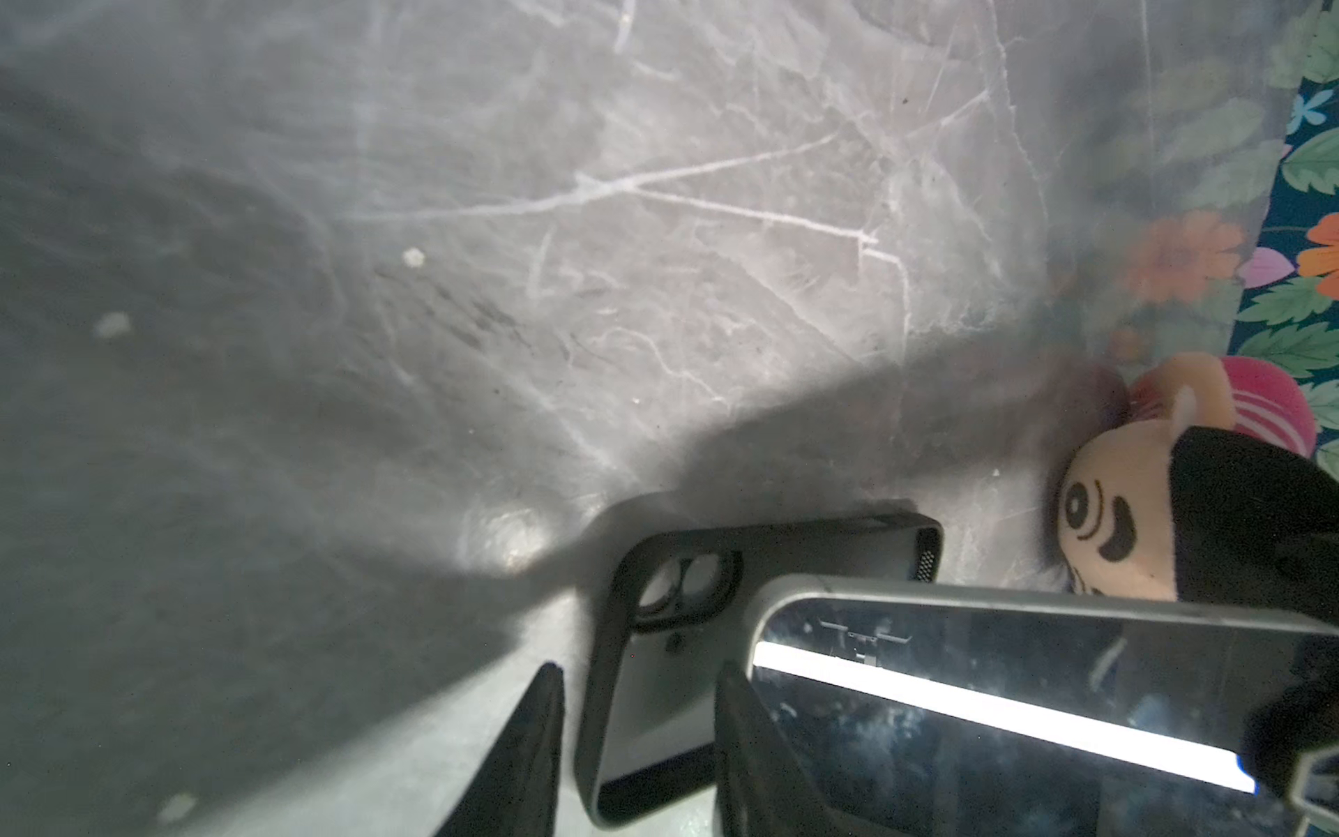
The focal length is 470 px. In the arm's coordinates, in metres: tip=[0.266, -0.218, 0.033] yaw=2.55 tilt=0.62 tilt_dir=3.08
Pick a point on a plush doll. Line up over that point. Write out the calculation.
Plush doll: at (1197, 498)
Where the gripper would land: (585, 628)
Gap right in the picture ≈ 0.262 m
Gap up in the picture ≈ 0.003 m
Picture right, in the arm's axes = (cos(yaw), sin(yaw)) = (cos(2.55), sin(2.55)) = (-0.830, 0.558)
Picture up, in the arm's axes = (-sin(yaw), cos(yaw)) = (-0.558, -0.830)
Move = gap right * picture right + gap up * picture up = 0.262 * (-0.830, 0.558) + 0.003 * (-0.558, -0.830) = (-0.219, 0.144) m
New position = tip + move = (0.266, -0.218) + (-0.219, 0.144) = (0.047, -0.074) m
Distance to move = sqrt((-0.219)^2 + 0.144^2) = 0.262 m
Lined up already (within 0.02 m)? 0.262 >= 0.02, so no
